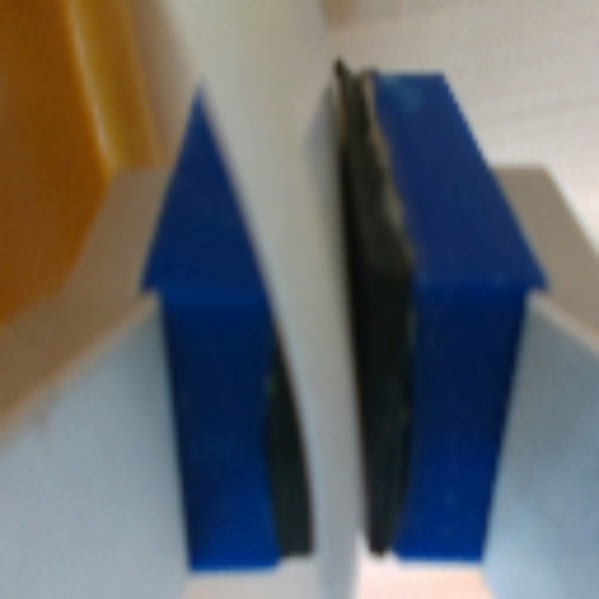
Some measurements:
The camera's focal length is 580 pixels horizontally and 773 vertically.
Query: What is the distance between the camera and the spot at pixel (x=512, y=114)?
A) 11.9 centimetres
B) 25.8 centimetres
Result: A)
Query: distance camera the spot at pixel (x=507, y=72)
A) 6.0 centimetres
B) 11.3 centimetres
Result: B)
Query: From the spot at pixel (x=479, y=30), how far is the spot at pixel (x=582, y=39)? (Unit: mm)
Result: 20 millimetres
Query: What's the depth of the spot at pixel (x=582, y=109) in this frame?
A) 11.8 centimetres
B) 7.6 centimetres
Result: A)
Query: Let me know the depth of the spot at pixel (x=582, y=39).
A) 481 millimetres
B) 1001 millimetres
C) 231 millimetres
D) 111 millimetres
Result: D)
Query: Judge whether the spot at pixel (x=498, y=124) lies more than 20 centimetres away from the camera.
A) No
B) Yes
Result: A)
